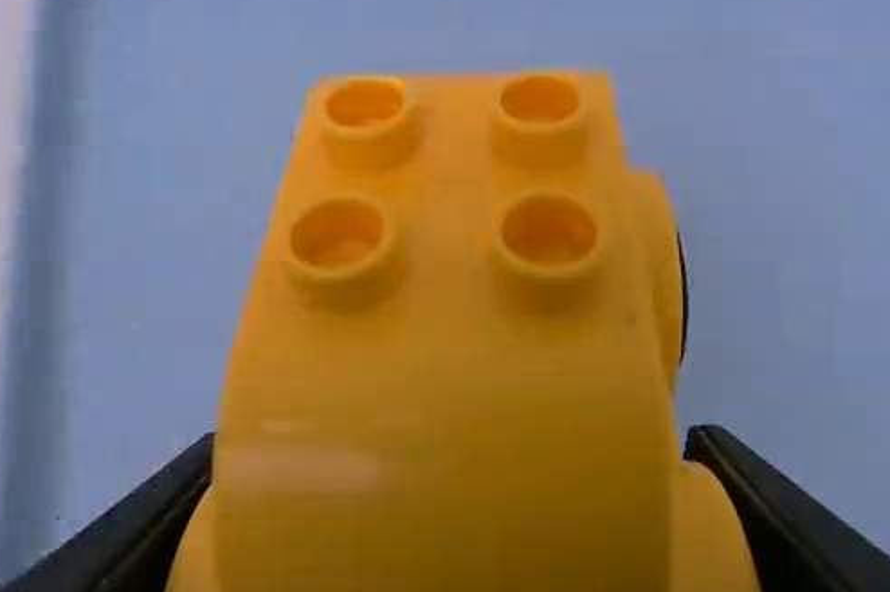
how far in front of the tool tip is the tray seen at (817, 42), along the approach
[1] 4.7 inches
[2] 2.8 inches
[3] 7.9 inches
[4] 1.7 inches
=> 1
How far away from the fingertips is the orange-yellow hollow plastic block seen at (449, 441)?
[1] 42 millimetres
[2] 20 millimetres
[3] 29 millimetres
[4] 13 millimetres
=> 1
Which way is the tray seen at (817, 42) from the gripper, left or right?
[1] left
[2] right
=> 2
